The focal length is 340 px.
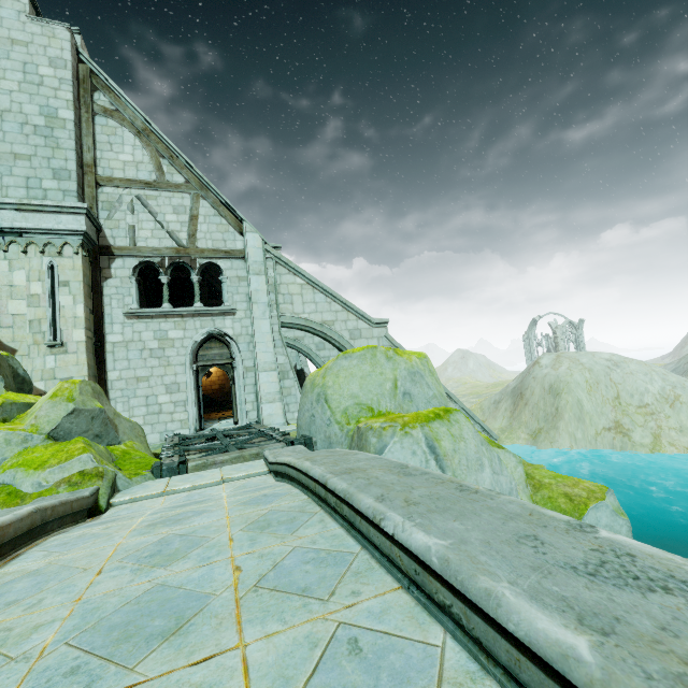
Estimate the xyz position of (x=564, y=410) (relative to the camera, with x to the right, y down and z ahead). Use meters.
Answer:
(20.97, 6.28, 32.66)

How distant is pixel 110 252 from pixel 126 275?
857 mm

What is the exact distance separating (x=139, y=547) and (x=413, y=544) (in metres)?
2.34

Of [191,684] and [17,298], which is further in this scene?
[17,298]

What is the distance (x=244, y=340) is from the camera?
40.4 ft

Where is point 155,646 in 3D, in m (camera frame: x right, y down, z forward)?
(-0.83, 1.33, 1.52)

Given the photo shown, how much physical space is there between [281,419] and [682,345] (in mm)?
94290

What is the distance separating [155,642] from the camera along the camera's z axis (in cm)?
154

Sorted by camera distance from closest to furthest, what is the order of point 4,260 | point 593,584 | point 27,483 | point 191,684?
point 593,584, point 191,684, point 27,483, point 4,260

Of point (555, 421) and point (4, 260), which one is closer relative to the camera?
point (4, 260)

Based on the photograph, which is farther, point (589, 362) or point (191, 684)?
point (589, 362)

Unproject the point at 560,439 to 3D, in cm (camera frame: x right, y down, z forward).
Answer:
(2023, 888, 3212)

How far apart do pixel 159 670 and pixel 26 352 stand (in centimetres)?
1126

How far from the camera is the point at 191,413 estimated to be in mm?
11445

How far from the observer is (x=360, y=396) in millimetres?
7227

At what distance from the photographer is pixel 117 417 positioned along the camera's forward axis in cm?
747

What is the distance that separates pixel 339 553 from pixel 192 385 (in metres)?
10.7

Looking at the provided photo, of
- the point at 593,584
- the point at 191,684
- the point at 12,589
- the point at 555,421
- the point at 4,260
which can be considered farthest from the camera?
the point at 555,421

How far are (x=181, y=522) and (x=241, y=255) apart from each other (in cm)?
1079

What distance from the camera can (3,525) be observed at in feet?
9.13

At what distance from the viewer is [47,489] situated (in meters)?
4.85

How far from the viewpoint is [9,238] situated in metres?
9.42

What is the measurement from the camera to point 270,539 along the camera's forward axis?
252 cm
